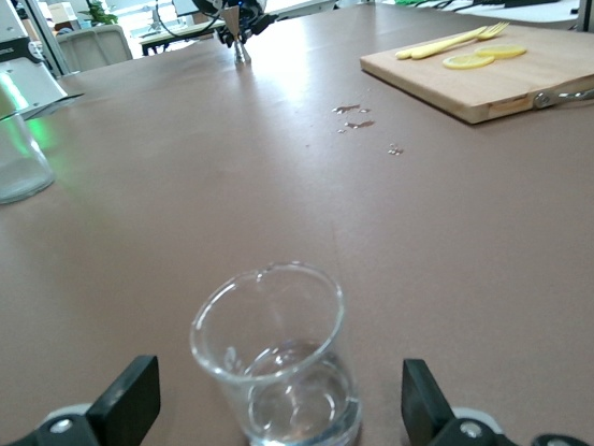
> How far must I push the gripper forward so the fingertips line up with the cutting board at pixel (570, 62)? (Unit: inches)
Estimated 10.7 inches.
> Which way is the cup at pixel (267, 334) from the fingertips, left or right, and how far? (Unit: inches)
That's 0.4 inches to the left.
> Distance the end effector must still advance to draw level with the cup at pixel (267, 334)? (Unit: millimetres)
Approximately 37 millimetres.
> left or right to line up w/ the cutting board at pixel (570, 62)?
Right, that's it.
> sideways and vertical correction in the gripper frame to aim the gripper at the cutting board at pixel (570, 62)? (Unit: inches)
Go 10.8 inches to the right and 7.2 inches up.
